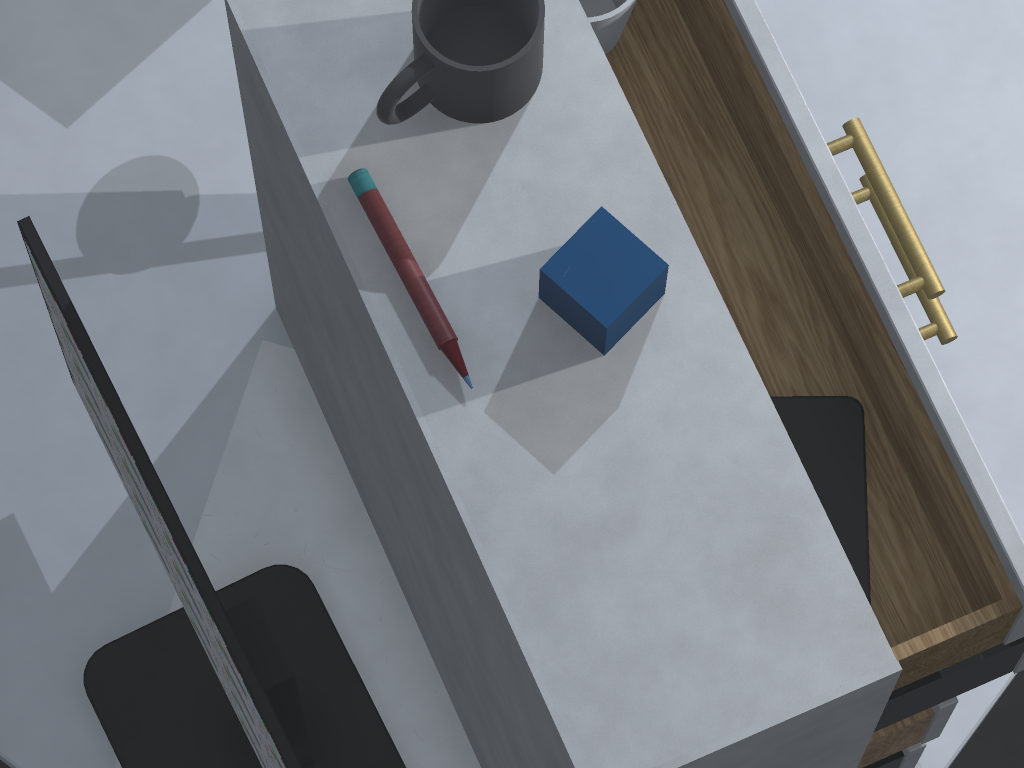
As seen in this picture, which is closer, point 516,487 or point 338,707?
point 516,487

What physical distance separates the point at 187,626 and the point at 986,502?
2.383 ft

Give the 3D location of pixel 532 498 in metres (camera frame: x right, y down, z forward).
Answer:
(0.011, 0.061, 2.085)

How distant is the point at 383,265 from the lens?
2123mm

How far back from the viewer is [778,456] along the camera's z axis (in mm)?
2092

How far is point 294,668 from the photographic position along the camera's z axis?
262.6 cm

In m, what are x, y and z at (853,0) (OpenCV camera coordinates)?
(0.244, -0.274, 2.781)

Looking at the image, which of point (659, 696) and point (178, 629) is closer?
point (659, 696)

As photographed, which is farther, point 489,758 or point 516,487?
point 489,758

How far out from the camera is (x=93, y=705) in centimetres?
261.9

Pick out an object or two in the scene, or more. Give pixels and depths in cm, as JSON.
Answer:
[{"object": "mug", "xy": [469, 60], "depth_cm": 215.4}, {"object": "marker", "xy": [408, 269], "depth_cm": 210.9}]

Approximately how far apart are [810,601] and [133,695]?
0.695 m

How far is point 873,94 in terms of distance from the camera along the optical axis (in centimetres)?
276.0

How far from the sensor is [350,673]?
262.5 centimetres

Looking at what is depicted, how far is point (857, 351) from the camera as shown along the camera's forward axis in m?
2.195

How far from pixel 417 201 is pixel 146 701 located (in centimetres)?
60.9

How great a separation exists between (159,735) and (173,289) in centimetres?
31.9

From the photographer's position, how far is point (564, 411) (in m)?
2.099
